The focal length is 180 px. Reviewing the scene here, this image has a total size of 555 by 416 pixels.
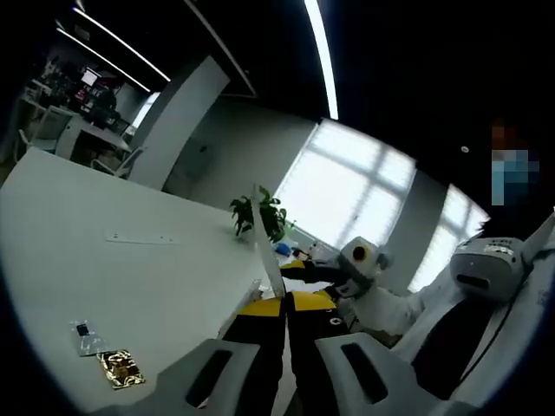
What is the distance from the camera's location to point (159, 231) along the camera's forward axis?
57.7 cm

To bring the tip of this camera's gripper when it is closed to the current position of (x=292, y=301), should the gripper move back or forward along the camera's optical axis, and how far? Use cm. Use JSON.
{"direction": "back", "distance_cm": 2.8}

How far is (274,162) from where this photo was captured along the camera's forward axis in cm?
286.0

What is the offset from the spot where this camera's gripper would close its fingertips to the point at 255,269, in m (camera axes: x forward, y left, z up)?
(0.683, 0.120, -0.236)

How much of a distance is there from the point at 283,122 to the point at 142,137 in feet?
7.838

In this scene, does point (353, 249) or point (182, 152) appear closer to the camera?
point (353, 249)

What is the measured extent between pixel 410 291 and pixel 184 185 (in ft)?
14.193

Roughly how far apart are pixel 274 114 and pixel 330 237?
2.323 meters

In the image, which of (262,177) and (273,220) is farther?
(262,177)

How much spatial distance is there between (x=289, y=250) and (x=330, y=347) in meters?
1.387

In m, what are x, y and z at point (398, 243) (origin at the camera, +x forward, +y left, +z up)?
(2.174, -1.632, -0.498)

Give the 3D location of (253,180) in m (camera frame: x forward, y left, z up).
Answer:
(2.893, 0.453, 0.429)

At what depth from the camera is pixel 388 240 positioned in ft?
7.316

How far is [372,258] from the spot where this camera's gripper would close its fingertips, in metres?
0.200

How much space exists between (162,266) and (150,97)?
618.0 cm

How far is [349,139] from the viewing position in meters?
2.638

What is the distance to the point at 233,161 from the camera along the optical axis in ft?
10.038

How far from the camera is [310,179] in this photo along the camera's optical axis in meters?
2.708

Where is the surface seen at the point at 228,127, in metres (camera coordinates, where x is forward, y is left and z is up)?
(3.257, 1.048, 1.561)

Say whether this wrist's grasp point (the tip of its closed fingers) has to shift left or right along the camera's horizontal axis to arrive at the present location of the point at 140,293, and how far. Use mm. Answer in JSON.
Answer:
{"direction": "left", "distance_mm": 303}

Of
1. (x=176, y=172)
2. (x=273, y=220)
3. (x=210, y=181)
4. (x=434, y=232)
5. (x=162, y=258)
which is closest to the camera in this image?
(x=162, y=258)

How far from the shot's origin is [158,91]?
3.722 m

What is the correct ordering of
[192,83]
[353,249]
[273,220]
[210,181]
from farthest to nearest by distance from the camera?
[210,181] → [192,83] → [273,220] → [353,249]

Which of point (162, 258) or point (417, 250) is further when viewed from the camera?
point (417, 250)

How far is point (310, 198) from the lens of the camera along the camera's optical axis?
2.661m

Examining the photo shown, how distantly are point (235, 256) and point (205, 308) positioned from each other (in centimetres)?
45.6

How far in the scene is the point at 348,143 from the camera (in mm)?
2633
